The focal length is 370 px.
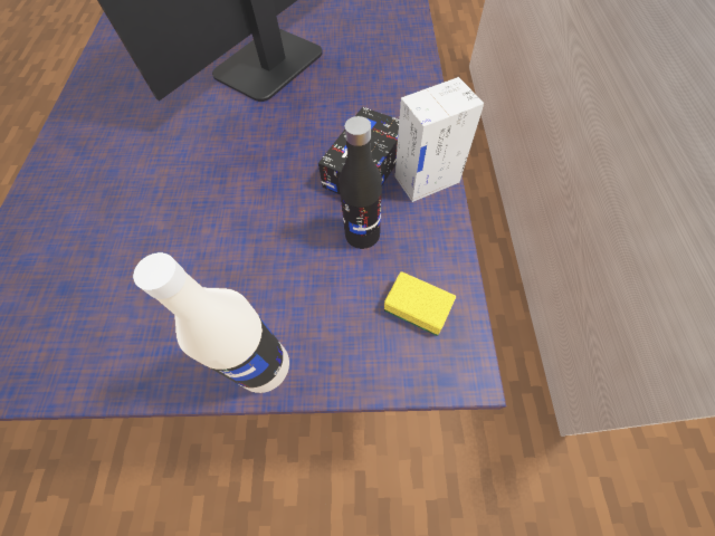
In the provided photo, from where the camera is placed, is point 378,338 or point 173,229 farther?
point 173,229

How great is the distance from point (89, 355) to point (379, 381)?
431mm

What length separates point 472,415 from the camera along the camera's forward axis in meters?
1.054

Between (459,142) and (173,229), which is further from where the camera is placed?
(173,229)

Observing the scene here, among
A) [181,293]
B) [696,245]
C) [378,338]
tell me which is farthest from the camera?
[696,245]

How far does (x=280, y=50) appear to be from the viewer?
0.826m

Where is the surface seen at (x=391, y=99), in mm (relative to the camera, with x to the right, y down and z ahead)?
(72, -357, 787)

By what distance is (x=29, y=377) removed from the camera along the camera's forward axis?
54.0cm

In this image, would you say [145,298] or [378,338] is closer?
[378,338]

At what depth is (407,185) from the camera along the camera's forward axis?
65.2cm

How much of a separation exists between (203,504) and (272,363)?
0.787 m

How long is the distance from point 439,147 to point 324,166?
19.1 cm

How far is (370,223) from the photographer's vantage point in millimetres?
560

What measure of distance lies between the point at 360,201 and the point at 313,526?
0.879 metres

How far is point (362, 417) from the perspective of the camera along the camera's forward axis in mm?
1063

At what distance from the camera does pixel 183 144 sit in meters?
0.748

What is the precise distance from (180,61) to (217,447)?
3.133 ft

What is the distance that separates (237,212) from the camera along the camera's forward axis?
664 millimetres

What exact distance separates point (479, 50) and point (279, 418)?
5.414 feet

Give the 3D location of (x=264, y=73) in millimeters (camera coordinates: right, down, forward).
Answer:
(-208, -435, 828)

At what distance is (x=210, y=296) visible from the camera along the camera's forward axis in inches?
12.97

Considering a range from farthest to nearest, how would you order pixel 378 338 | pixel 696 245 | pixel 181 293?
1. pixel 696 245
2. pixel 378 338
3. pixel 181 293

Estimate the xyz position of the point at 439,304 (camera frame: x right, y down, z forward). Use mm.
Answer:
(118, 52, 533)
